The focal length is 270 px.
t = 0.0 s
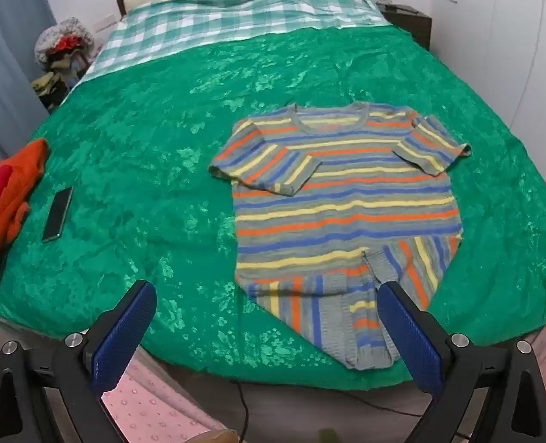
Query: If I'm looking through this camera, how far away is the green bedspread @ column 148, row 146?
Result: About 22 inches
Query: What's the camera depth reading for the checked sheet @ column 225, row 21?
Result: About 44 inches
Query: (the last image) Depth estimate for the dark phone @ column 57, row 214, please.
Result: About 19 inches
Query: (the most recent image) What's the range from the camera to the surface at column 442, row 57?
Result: About 55 inches
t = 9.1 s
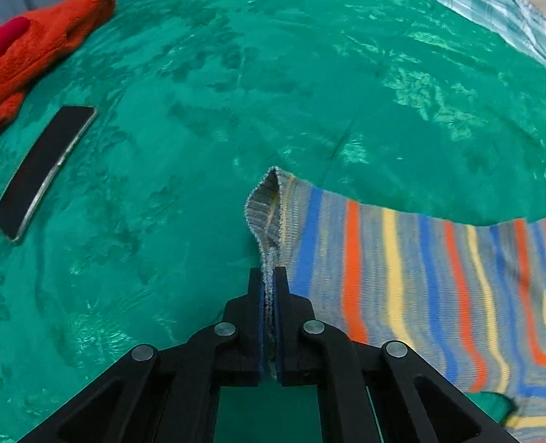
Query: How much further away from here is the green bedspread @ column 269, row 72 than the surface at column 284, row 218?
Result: About 3 inches
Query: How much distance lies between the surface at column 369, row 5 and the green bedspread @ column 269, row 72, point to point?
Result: About 13 inches
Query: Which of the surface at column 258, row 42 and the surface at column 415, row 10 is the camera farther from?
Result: The surface at column 415, row 10
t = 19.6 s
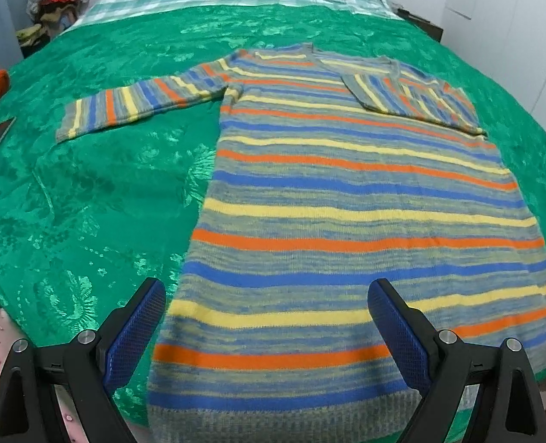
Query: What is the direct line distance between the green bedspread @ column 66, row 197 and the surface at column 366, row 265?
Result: About 10 inches
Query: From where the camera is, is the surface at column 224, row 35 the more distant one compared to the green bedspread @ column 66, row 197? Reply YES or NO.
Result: YES
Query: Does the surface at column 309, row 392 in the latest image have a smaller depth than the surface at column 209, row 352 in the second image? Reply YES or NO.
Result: NO
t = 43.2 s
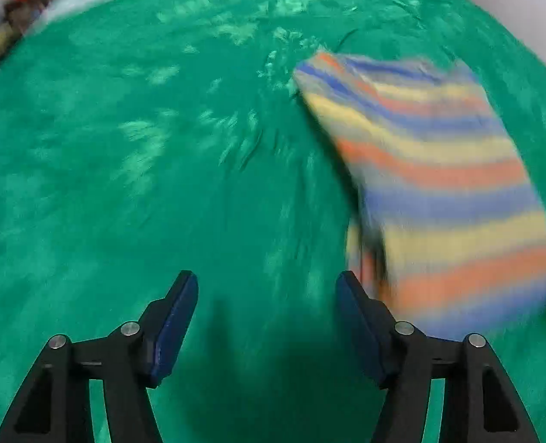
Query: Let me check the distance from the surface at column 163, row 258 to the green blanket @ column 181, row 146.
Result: About 4 inches
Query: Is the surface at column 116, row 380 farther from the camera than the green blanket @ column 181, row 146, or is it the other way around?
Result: The green blanket @ column 181, row 146
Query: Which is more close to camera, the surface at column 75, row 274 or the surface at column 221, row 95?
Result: The surface at column 75, row 274
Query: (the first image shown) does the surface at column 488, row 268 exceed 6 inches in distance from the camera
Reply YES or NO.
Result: YES
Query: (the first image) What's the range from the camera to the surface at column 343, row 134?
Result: About 19 inches
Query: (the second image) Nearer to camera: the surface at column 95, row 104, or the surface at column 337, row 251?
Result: The surface at column 337, row 251
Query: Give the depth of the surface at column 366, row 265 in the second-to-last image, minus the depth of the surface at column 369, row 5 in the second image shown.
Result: -6 inches
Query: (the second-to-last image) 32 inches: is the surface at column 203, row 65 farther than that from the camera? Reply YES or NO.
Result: NO
